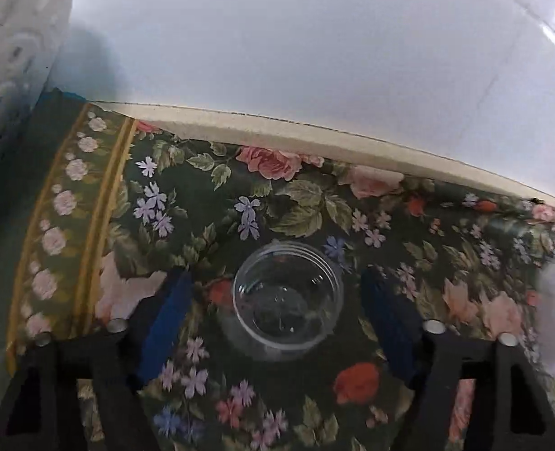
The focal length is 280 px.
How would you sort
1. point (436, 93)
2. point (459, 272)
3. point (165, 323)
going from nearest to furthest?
1. point (165, 323)
2. point (436, 93)
3. point (459, 272)

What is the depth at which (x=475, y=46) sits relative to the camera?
9.0cm

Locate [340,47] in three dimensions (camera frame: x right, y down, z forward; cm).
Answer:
(3.0, -8.3, 10.9)

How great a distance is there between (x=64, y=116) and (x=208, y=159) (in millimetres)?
89

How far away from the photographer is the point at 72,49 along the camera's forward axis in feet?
0.345

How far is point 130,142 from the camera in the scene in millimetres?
127

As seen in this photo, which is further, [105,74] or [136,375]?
[105,74]

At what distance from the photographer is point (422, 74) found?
0.368 ft

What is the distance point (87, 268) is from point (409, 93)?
17.1cm

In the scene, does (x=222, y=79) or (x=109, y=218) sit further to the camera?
(x=222, y=79)

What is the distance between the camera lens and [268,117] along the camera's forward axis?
150 millimetres

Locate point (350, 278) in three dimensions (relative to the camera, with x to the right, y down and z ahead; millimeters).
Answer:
(43, 32, 160)

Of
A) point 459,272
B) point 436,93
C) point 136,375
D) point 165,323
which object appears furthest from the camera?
point 459,272

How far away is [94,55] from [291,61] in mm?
116

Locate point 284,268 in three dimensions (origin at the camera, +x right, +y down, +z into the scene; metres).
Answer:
(0.004, 0.023, 0.148)

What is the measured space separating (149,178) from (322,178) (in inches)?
3.98

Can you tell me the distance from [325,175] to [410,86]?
75 mm

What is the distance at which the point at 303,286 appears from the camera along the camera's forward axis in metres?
0.148

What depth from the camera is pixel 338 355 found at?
137 millimetres

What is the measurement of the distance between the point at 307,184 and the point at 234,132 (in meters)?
0.054

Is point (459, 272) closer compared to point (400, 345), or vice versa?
point (400, 345)

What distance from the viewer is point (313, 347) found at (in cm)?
13.6

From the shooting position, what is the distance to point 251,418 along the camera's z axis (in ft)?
0.375
